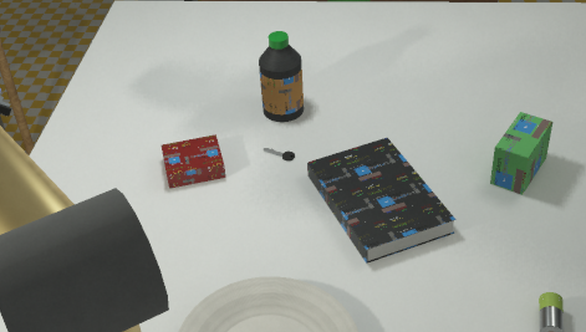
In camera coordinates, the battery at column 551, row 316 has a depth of 0.979 metres.
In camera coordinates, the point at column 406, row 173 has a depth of 1.170 metres.
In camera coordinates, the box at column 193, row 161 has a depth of 1.207 metres.
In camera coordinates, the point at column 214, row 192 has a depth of 1.197 metres.
